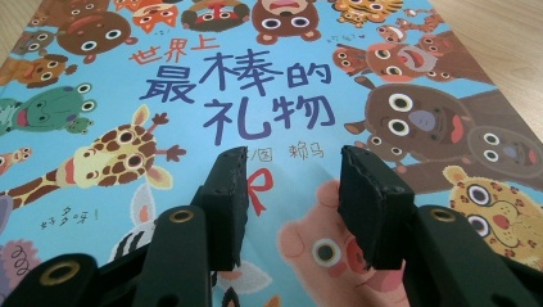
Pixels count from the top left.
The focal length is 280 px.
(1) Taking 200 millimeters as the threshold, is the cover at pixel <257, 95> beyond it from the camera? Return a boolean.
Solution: False
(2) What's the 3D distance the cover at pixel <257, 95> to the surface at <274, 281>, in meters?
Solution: 0.087 meters.
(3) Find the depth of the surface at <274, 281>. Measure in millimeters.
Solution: 94 millimeters.
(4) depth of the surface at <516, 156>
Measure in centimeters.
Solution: 11.9 centimeters.
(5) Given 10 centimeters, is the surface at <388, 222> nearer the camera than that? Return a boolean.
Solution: True
